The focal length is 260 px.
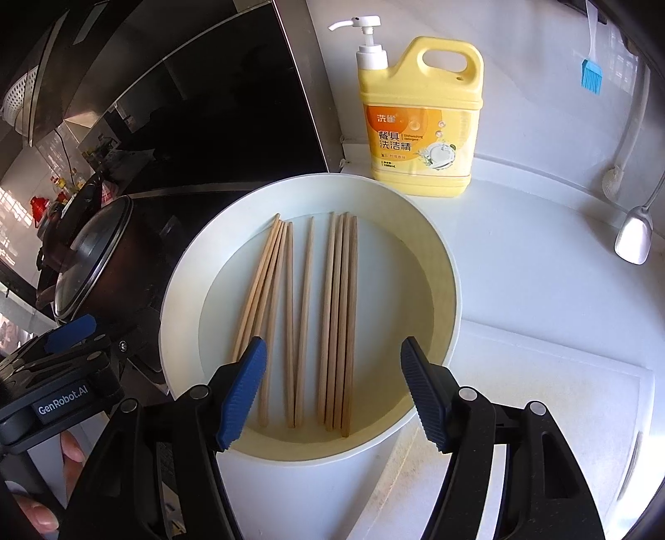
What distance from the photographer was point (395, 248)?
0.271 metres

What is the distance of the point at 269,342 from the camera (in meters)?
0.243

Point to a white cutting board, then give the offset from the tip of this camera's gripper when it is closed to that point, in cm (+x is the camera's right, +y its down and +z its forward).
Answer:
(540, 395), offset (20.1, 7.3, 4.1)

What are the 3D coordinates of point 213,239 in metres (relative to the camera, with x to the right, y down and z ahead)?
(-0.147, -0.053, 0.285)

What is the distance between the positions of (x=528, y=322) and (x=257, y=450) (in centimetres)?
28.7

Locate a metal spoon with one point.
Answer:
(634, 239)

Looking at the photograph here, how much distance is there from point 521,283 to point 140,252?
1.473ft

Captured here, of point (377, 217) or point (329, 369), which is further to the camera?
point (377, 217)

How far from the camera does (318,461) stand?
0.450ft

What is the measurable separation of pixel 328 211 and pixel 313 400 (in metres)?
0.217

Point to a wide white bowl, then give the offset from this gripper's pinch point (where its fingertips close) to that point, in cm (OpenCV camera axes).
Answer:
[179, 308], offset (-17.5, -0.9, 12.0)

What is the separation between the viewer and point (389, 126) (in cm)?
24.5

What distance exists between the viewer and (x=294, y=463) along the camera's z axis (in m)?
0.138

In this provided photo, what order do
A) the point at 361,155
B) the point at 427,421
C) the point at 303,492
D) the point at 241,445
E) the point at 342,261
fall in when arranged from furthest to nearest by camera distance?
the point at 361,155, the point at 342,261, the point at 303,492, the point at 241,445, the point at 427,421

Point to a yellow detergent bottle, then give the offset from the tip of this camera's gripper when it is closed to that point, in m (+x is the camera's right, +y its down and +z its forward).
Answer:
(424, 121), offset (0.097, -0.213, 0.095)

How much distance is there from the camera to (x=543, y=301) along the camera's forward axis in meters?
0.222

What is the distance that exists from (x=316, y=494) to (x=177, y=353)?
197 mm

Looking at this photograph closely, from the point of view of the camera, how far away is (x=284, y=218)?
319mm

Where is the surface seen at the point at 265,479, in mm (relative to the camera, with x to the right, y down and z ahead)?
(-69, 198, 195)

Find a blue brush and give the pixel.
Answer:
(592, 77)

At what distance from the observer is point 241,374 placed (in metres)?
0.083

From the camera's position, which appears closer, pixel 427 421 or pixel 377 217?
pixel 427 421
